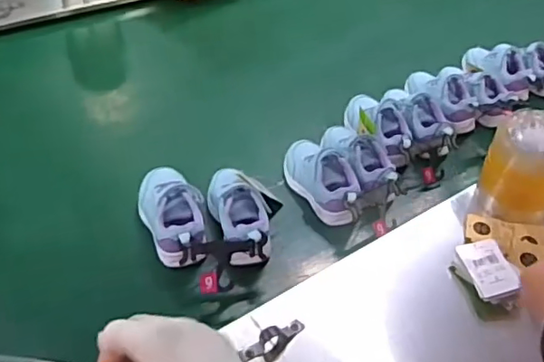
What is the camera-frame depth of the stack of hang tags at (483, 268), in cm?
70.5
